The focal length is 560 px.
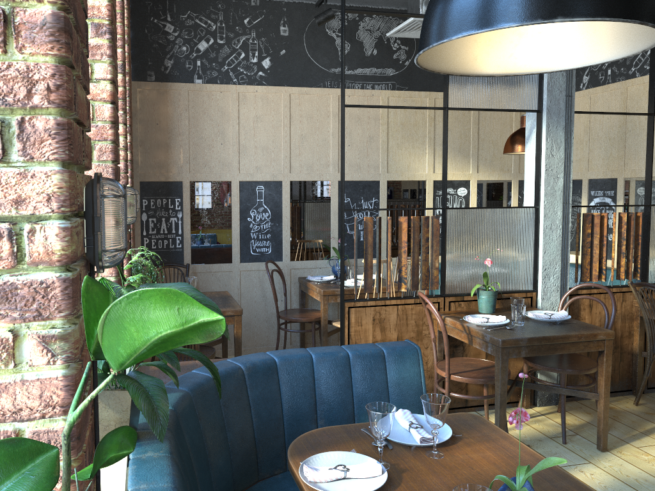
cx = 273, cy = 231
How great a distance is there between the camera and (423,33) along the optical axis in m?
1.33

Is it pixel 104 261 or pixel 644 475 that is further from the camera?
pixel 644 475

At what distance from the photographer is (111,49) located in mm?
1859

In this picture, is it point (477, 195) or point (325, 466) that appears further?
point (477, 195)

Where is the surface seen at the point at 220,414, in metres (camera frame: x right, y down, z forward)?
(-0.20, 0.71, 2.19)

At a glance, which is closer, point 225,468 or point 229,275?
point 225,468

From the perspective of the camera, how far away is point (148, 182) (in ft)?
16.6

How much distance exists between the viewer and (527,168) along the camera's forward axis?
4.06 m

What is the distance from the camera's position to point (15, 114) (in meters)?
0.70

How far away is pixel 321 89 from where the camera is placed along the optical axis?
5.35 meters

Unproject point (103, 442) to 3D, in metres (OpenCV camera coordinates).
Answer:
(-0.15, 0.19, 0.51)

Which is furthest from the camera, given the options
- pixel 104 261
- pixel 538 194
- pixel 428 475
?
pixel 538 194

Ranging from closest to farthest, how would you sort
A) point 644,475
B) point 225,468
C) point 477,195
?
point 225,468, point 644,475, point 477,195

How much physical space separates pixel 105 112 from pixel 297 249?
3673 millimetres

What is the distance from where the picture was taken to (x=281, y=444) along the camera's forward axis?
2378 mm

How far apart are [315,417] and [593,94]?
469 centimetres

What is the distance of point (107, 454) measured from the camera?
521 millimetres

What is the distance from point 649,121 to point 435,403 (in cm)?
343

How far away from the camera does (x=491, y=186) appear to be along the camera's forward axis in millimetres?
5830

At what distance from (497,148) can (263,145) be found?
2474 millimetres

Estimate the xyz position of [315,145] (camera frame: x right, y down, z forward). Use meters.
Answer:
(0.40, -0.82, 5.38)

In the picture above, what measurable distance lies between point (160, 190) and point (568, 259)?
3.34m

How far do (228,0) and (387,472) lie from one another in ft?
14.7
